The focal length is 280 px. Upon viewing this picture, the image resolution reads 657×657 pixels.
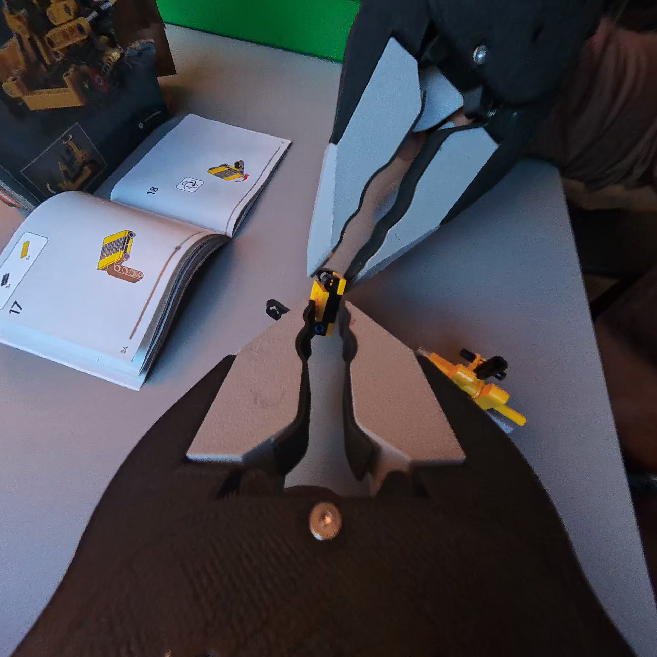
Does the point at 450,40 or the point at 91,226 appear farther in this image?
the point at 91,226

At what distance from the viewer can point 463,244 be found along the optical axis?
0.701 ft

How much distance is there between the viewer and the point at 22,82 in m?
0.156

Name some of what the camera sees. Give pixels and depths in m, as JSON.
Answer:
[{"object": "open instruction booklet", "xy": [106, 284], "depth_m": 0.152}, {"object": "grey table", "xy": [462, 266], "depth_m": 0.205}, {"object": "larger yellow lego assembly", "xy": [473, 384], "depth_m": 0.137}, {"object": "green bin", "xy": [256, 21], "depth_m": 0.300}]

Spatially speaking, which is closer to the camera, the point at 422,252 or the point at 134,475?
the point at 134,475

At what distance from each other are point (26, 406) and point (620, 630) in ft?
1.029

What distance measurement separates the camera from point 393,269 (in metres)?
0.201

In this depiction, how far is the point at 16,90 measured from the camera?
155 mm

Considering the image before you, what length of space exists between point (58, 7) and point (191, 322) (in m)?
0.196

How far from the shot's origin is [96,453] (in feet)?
0.469

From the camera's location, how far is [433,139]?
0.128 m

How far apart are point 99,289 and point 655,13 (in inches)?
43.13

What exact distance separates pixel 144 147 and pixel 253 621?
0.319 meters

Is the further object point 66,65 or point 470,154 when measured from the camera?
point 66,65

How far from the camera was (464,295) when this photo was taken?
195 mm

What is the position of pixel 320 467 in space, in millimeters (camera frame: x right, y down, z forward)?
(-4, 74, 146)

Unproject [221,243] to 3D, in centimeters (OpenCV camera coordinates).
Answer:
(-7.5, -6.0, 19.2)

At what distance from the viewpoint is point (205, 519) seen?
5.0cm
